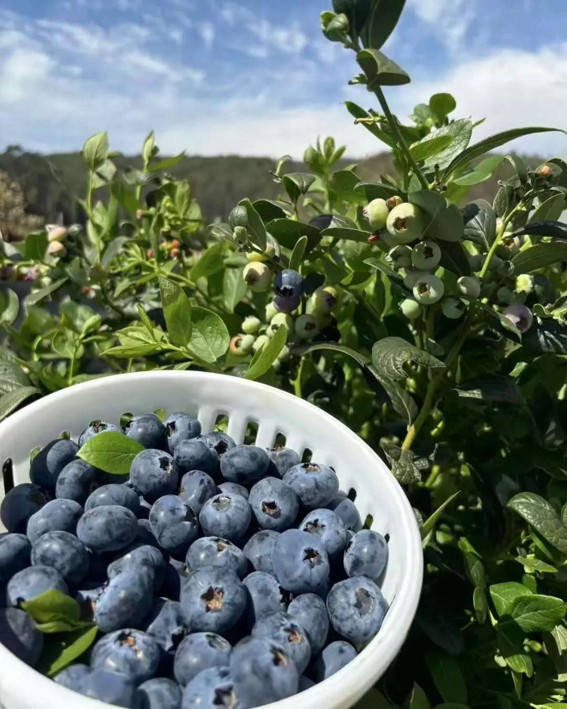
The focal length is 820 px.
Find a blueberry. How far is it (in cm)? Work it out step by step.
Position in the image: (127, 654)
Edge pixels: (93, 648), (159, 659)
Size in pixels = √((159 - 93)² + (659 - 648)²) = 67 px
Actual size ≈ 1.6 cm
Depth = focal length × actual size / size in pixels = 820 × 1.6 / 67 = 19.6 cm
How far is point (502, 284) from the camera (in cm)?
25.2
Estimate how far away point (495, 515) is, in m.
0.28
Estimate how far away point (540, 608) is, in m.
0.23
